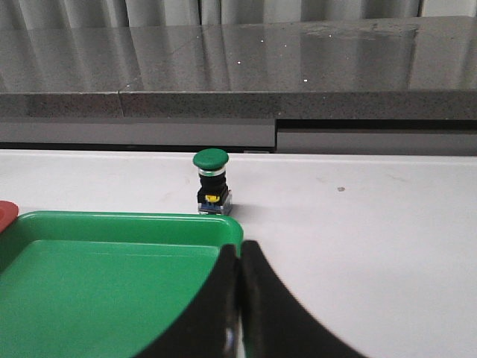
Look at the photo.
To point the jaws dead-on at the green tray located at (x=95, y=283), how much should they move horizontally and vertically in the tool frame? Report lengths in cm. left by 13.5 cm, down by 14.7 cm
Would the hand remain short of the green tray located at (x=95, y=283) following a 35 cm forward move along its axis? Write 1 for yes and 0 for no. 0
